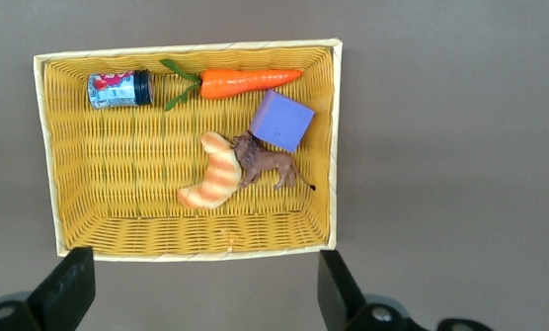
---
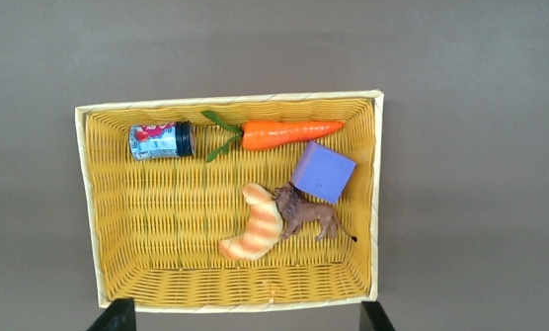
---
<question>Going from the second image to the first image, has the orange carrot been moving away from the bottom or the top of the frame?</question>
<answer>the bottom</answer>
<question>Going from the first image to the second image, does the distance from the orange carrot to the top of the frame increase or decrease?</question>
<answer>increase</answer>
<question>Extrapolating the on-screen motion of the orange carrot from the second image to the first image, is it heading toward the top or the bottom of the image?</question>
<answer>the top</answer>
